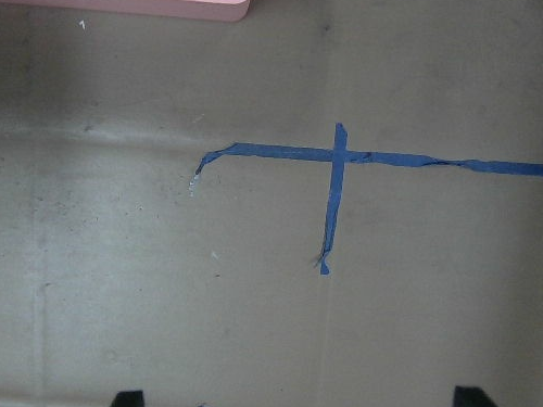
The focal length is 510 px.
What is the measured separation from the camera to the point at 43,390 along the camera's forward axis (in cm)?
44.8

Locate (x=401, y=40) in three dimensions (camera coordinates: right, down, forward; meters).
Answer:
(0.103, -0.130, 0.409)

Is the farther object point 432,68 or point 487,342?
point 487,342

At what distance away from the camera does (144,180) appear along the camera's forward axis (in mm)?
421

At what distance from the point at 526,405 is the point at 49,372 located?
43.4 centimetres

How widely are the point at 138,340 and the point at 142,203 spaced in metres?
0.123

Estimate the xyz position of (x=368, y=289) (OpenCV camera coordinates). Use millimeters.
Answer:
(84, 75, 440)

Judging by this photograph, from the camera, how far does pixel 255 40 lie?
40.6 centimetres

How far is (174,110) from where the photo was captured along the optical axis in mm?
413

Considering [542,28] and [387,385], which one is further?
[387,385]

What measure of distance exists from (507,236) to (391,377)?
0.160 metres

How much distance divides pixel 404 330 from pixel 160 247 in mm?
226

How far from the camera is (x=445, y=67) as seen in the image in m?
0.413

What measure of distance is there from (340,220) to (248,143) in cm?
10.1

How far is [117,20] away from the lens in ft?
1.315

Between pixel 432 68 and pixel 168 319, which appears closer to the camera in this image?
pixel 432 68

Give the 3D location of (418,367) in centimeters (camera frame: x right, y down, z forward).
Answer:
(13.2, 14.7, 45.2)

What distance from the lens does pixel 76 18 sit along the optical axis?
1.312 ft

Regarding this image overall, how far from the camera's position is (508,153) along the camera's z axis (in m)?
0.425

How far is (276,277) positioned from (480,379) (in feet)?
0.682

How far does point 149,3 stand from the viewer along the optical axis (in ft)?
1.107
